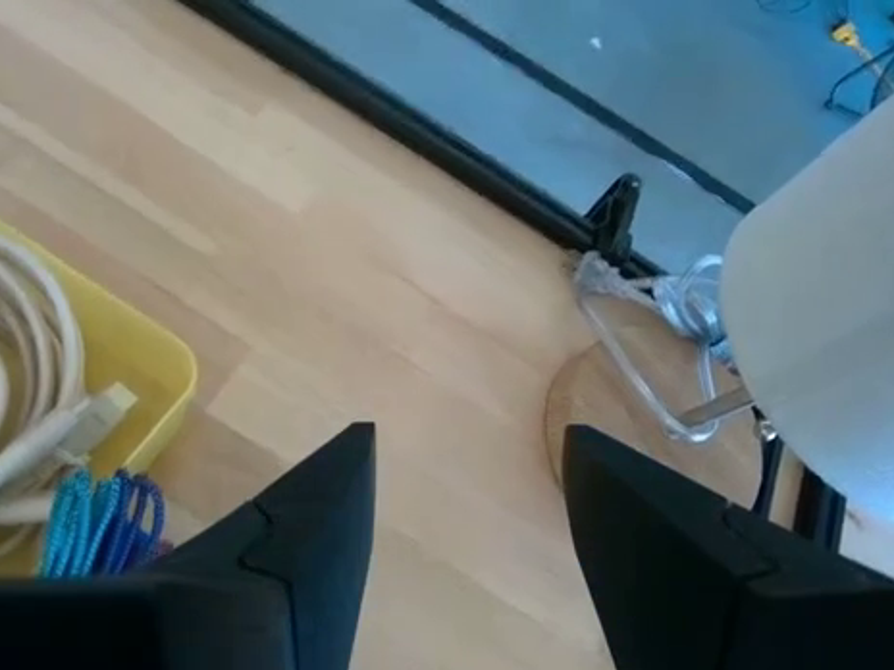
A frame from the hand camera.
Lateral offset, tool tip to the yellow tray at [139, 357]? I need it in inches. Left by 6 in
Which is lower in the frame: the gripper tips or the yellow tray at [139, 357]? The gripper tips
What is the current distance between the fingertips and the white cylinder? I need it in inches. ~6 in
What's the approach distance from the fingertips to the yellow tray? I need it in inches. ~8 in
